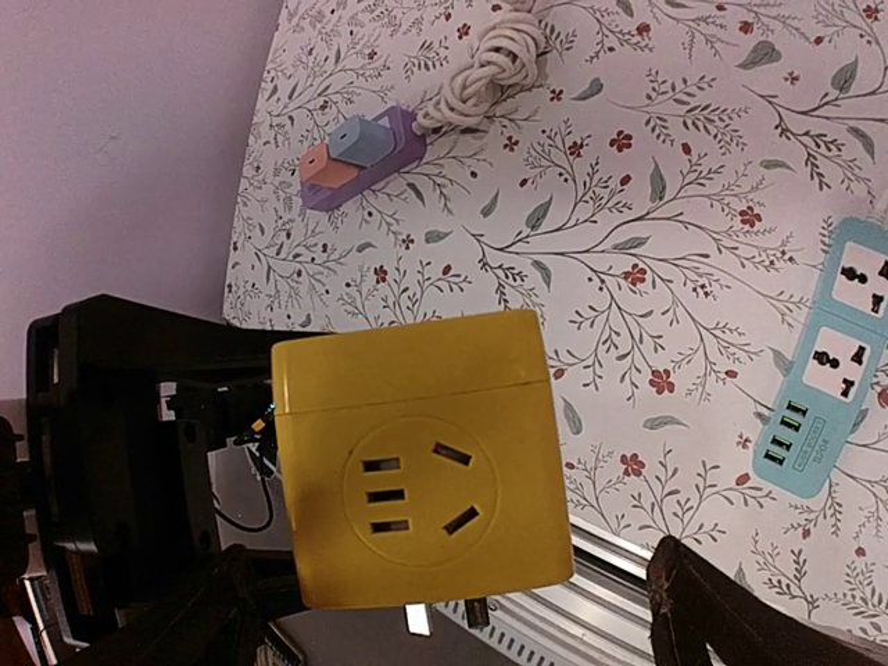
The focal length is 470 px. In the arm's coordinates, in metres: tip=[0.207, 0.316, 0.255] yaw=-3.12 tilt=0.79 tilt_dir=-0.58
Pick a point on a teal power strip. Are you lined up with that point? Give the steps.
Teal power strip: pixel (824, 389)
Where the gripper would land if lowered vertically: (451, 574)
Gap right in the picture: about 0.088 m
Gap up in the picture: about 0.013 m
Picture right, in the arm's axes = (cos(yaw), sin(yaw)) = (cos(-3.12), sin(-3.12)) = (-1.000, -0.022)
Picture up, in the arm's axes = (-sin(yaw), cos(yaw)) = (0.022, -1.000)
Move = gap right * picture right + gap up * picture up = 0.088 * (-1.000, -0.022) + 0.013 * (0.022, -1.000) = (-0.088, -0.015) m
Target = tip + move = (0.207, 0.316) + (-0.088, -0.015) = (0.119, 0.301) m
Length of the move = sqrt((-0.088)^2 + (-0.015)^2) = 0.089 m
Lined up (within 0.02 m)? 0.089 >= 0.02, so no
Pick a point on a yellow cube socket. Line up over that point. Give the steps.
Yellow cube socket: pixel (418, 433)
Where the gripper would land if lowered vertically: (451, 574)
Gap right in the picture: about -0.003 m
Gap up in the picture: about 0.032 m
Picture right, in the arm's axes = (cos(yaw), sin(yaw)) = (cos(-3.12), sin(-3.12)) = (-1.000, -0.022)
Picture up, in the arm's axes = (-sin(yaw), cos(yaw)) = (0.022, -1.000)
Move = gap right * picture right + gap up * picture up = -0.003 * (-1.000, -0.022) + 0.032 * (0.022, -1.000) = (0.004, -0.032) m
Target = tip + move = (0.207, 0.316) + (0.004, -0.032) = (0.211, 0.284) m
Length of the move = sqrt(0.004^2 + (-0.032)^2) = 0.032 m
Lined up before moving (within 0.02 m)? 0.032 >= 0.02, so no
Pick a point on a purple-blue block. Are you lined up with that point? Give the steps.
Purple-blue block: pixel (319, 197)
Where the gripper would land if lowered vertically: (451, 574)
Gap right in the picture: about -0.340 m
Gap up in the picture: about 0.186 m
Picture right, in the arm's axes = (cos(yaw), sin(yaw)) = (cos(-3.12), sin(-3.12)) = (-1.000, -0.022)
Picture up, in the arm's axes = (-sin(yaw), cos(yaw)) = (0.022, -1.000)
Move = gap right * picture right + gap up * picture up = -0.340 * (-1.000, -0.022) + 0.186 * (0.022, -1.000) = (0.344, -0.179) m
Target = tip + move = (0.207, 0.316) + (0.344, -0.179) = (0.551, 0.137) m
Length of the move = sqrt(0.344^2 + (-0.179)^2) = 0.388 m
Lined up (within 0.02 m)? 0.388 >= 0.02, so no
